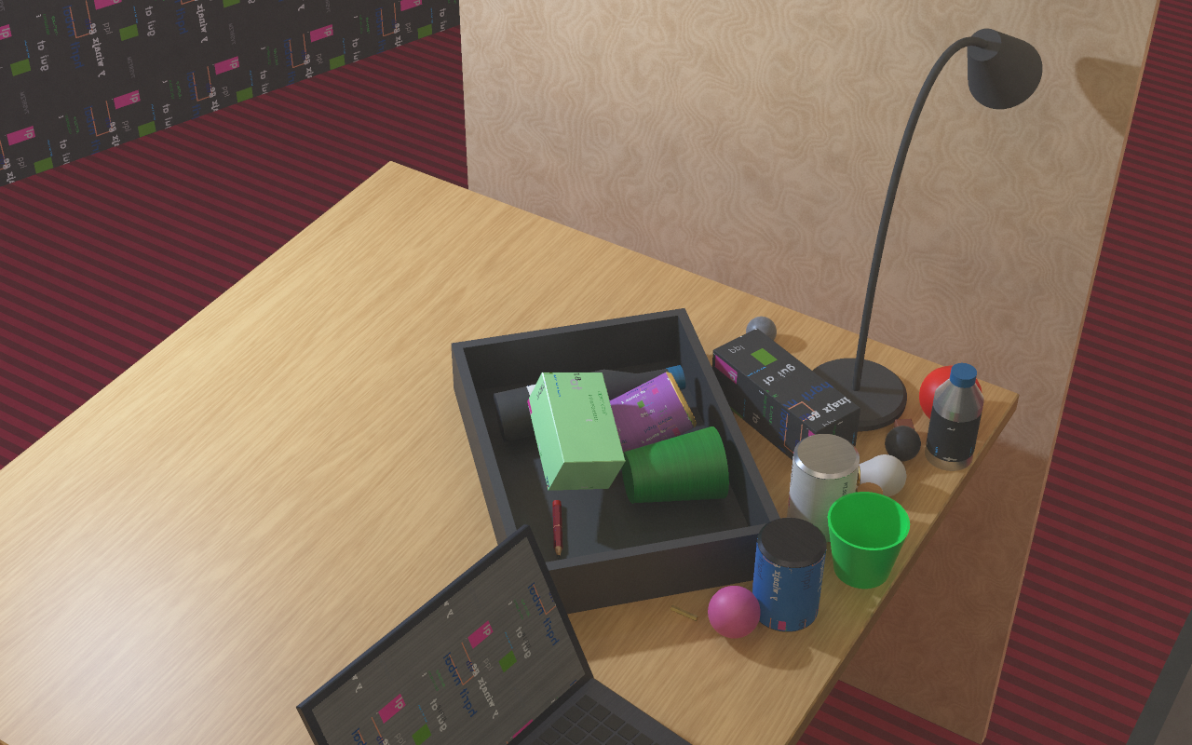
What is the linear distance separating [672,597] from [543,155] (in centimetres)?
98.2

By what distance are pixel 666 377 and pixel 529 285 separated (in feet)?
1.231

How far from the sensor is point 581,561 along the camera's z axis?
6.309 ft

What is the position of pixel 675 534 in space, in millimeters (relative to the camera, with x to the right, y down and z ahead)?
(92, 186, 2054)

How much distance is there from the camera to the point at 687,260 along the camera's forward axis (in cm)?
271.6

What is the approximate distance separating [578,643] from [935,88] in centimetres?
90.8

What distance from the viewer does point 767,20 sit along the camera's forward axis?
238.6 centimetres

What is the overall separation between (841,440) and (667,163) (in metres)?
0.741

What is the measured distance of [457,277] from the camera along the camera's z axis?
7.948ft

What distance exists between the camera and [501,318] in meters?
2.357

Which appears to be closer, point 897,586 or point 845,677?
point 897,586

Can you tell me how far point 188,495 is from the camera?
6.894 ft

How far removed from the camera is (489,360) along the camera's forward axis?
2.217 metres

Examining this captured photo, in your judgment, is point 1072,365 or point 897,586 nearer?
point 897,586

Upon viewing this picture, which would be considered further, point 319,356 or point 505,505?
point 319,356

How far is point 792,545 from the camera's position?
1894 mm

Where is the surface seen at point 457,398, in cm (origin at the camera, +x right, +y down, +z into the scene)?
(-17.2, 3.2, 222.0)
